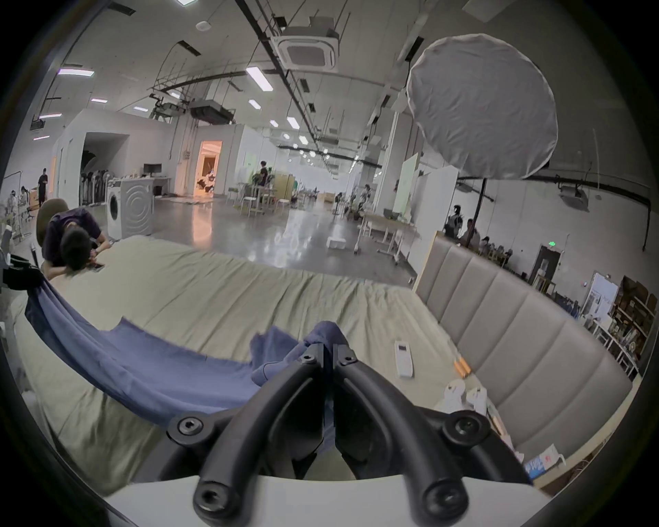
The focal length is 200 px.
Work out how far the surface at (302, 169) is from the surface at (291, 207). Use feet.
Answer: 5.2
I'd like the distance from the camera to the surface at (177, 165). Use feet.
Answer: 16.5
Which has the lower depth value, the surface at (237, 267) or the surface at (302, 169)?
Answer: surface at (237, 267)
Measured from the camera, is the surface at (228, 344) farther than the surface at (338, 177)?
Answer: no
